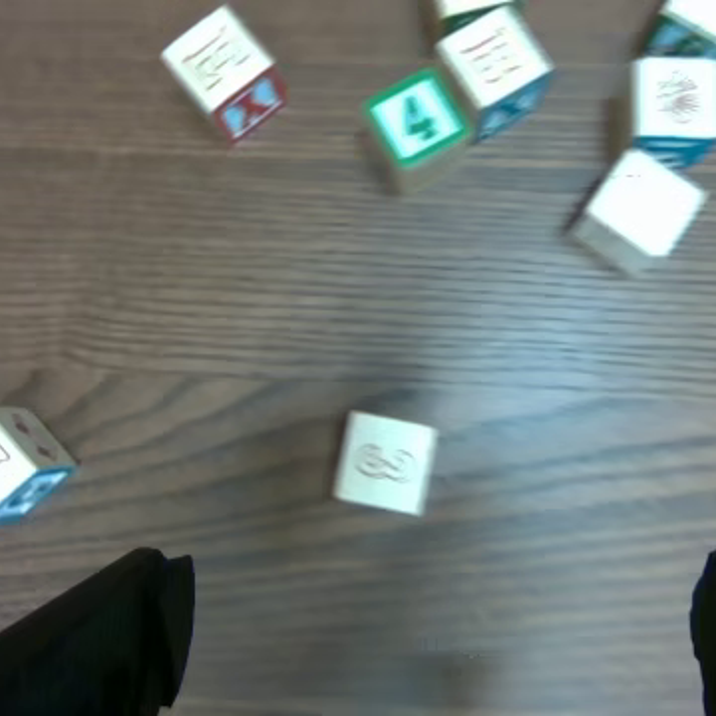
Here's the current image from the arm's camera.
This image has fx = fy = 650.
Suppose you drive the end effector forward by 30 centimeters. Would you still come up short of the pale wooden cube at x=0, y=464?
No
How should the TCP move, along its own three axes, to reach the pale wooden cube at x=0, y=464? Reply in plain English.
It's 14.3 centimeters to the left, 5.7 centimeters down and 11.0 centimeters forward in the gripper's frame.
